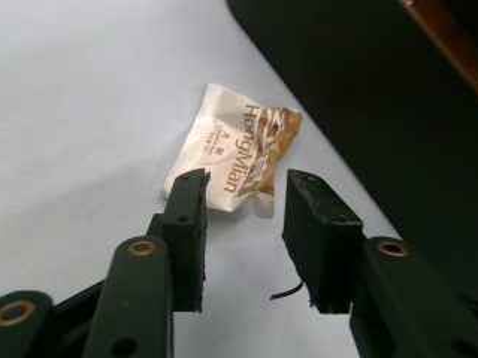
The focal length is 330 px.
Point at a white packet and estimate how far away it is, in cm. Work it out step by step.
Position in the image: (241, 136)
Edge pixels: (215, 208), (248, 99)
Apparent size = √((248 - 215)² + (208 - 99)²) = 114 px
Real size ≈ 4.6 cm
Distance = focal length × real size / apparent size = 330 × 4.6 / 114 = 13.3 cm
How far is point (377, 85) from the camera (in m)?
0.114
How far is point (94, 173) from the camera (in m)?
0.122
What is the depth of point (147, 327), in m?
0.049
